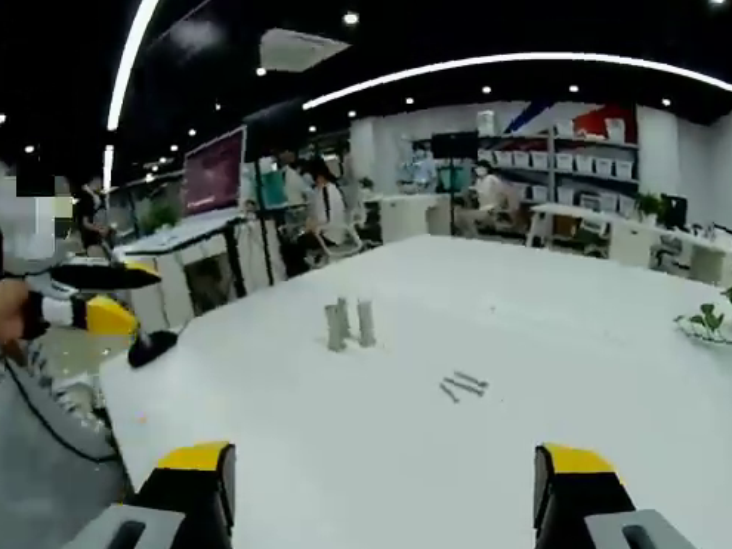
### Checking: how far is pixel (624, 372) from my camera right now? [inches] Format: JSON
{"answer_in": 11.3}

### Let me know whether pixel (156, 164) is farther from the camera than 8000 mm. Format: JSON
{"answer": false}

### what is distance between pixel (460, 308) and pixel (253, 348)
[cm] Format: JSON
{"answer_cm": 41.9}

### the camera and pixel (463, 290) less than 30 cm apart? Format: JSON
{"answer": false}

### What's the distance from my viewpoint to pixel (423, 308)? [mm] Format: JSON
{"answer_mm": 642}

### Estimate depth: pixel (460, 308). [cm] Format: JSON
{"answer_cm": 60.6}

